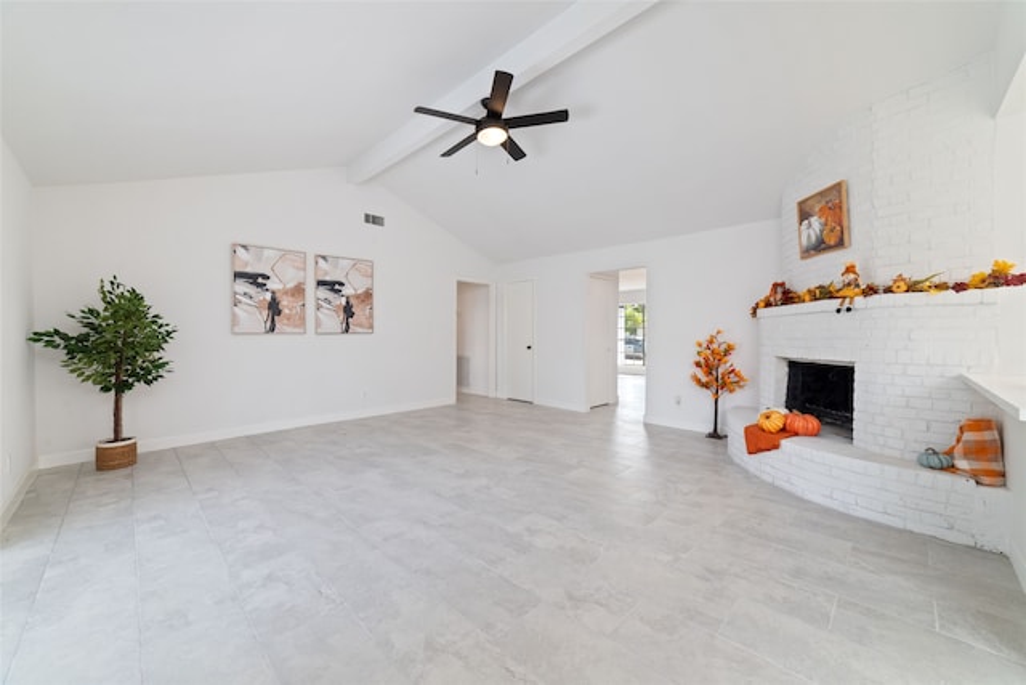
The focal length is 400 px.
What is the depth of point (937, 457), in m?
2.551
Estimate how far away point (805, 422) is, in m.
3.355
